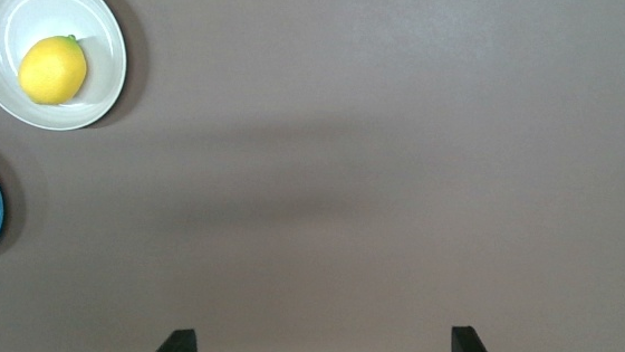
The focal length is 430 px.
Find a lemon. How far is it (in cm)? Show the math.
Position in the image: (53, 69)
Edges: (53, 37), (53, 104)
Span in the image = 104 - 37 = 67 px
Real span: about 7.8 cm
Distance from the camera = focal length * real span / span in the image = 430 * 7.8 / 67 = 50.1 cm
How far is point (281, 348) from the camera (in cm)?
64.2
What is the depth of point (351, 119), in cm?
56.3
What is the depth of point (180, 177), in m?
0.588
